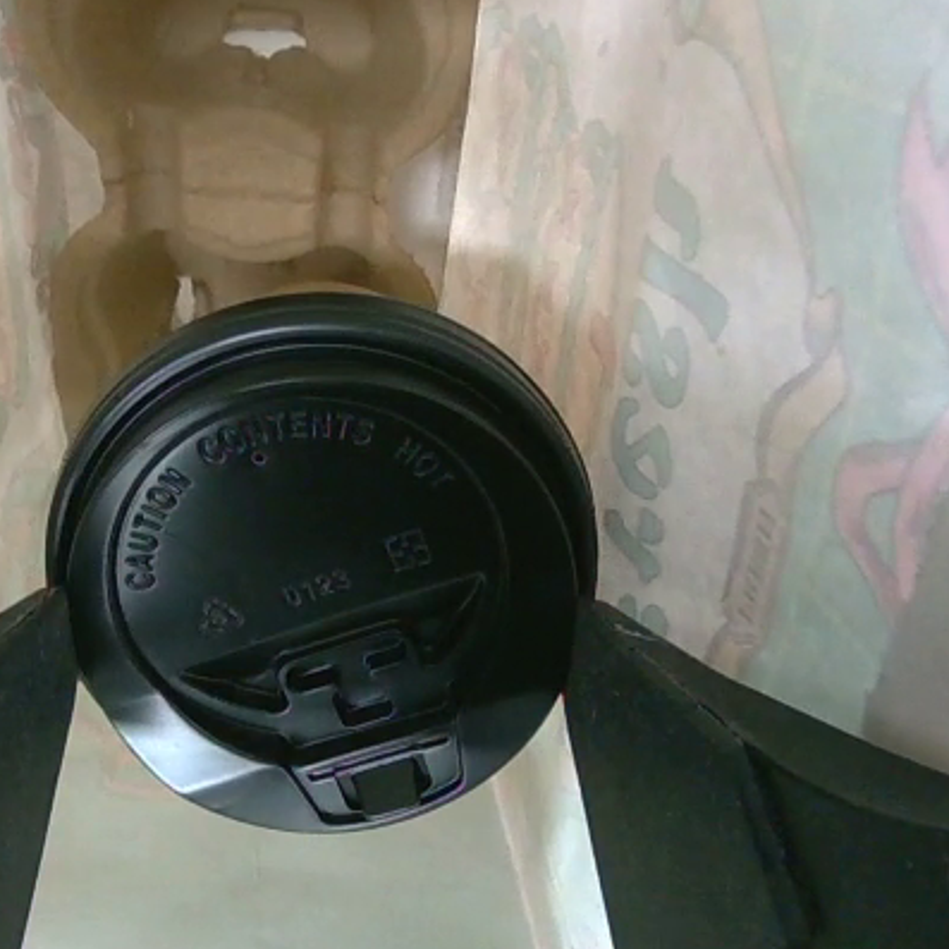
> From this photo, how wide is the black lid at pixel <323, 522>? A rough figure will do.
For the black lid at pixel <323, 522>, the width is 8 centimeters.
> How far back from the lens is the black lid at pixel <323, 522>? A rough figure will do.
The black lid at pixel <323, 522> is at a depth of 14 centimeters.
